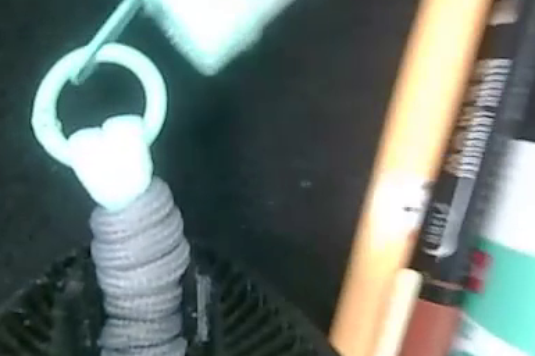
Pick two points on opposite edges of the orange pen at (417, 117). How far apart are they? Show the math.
Real size ≈ 1.3 cm
Edges: (388, 109), (452, 127)
Size in the image = √((452 - 388)² + (127 - 109)²) = 66 px
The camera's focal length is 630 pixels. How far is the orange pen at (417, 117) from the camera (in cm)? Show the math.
Depth = focal length × real size / size in the image = 630 × 1.3 / 66 = 12.4 cm
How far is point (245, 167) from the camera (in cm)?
13.4
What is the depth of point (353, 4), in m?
0.129
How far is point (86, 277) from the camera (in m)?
0.120
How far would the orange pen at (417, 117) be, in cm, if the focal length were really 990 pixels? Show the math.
Depth = focal length × real size / size in the image = 990 × 1.3 / 66 = 19.5 cm
